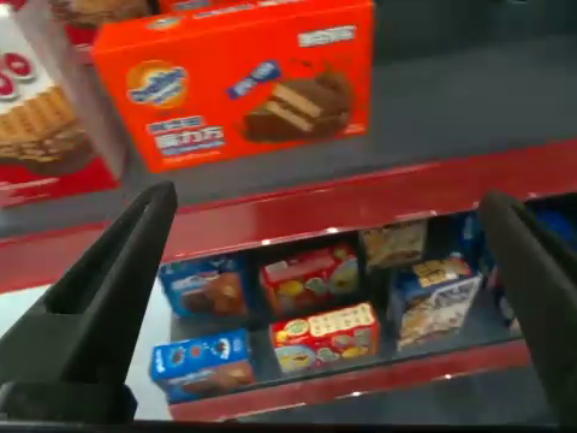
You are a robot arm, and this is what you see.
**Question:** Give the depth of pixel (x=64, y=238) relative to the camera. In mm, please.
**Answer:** 255 millimetres

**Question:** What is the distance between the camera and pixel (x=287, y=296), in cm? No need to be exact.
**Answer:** 58 centimetres

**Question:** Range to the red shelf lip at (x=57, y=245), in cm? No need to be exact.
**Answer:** 26 centimetres

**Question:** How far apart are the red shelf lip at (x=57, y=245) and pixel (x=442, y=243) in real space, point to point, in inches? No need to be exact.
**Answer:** 23 inches

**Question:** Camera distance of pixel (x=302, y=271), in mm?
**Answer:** 564 millimetres

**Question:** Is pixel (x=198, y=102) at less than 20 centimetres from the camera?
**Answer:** no

